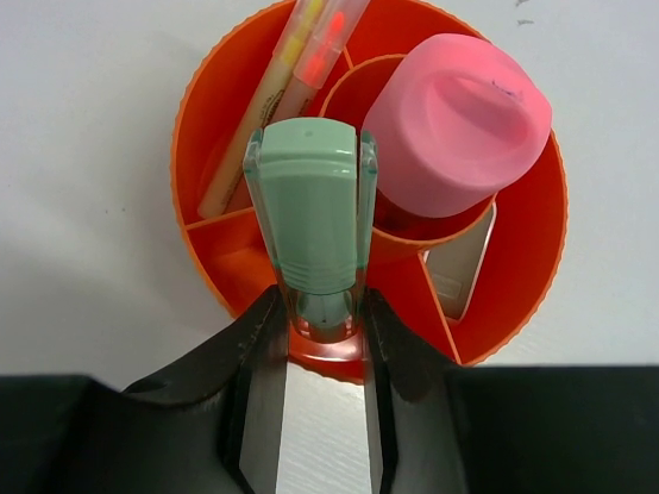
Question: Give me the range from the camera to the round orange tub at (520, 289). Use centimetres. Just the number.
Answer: 18

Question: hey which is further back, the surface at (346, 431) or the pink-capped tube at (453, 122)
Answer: surface at (346, 431)

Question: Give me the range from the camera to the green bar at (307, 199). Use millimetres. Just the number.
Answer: 100

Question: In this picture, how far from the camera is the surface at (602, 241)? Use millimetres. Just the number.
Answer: 290

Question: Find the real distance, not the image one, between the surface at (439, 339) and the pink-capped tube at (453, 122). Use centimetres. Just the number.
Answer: 9

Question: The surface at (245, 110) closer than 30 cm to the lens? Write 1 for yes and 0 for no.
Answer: 1

